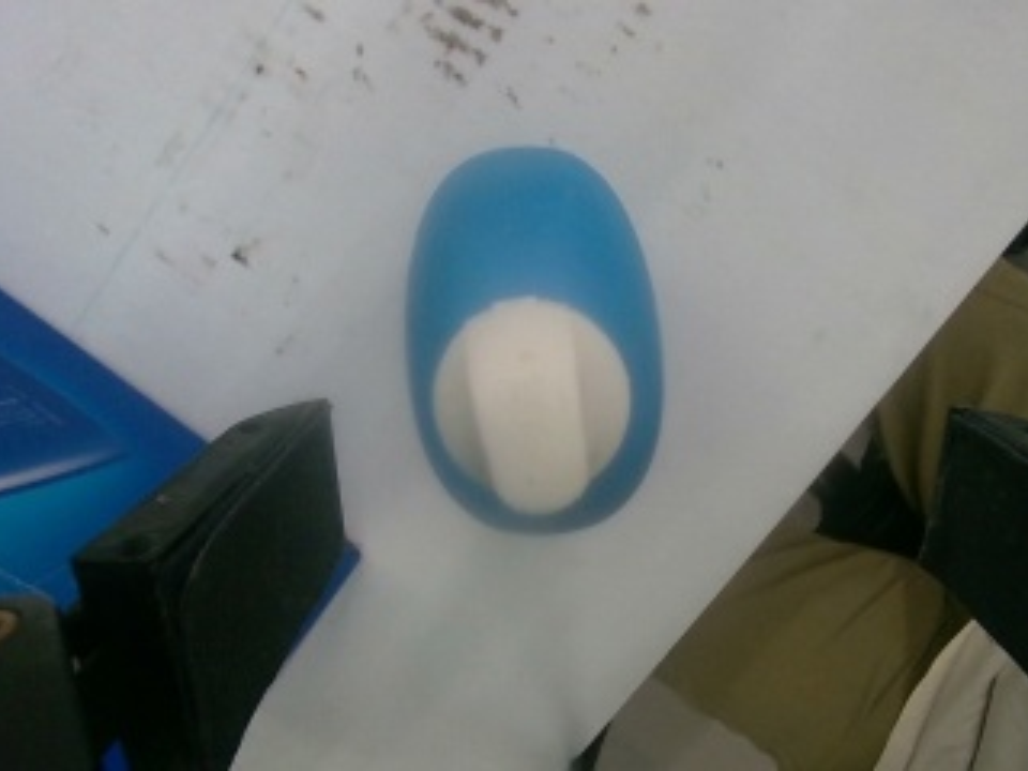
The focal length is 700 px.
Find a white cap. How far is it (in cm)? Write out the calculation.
Location: (531, 377)
Edge pixels: (469, 475), (594, 323)
Span in the image = √((594 − 469)² + (475 − 323)²) = 197 px
Real span ≈ 3.2 cm
Distance = focal length × real span ÷ span in the image = 700 × 3.2 ÷ 197 = 11.4 cm
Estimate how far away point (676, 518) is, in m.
0.315
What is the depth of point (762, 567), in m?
0.476
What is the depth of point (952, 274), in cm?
30.1
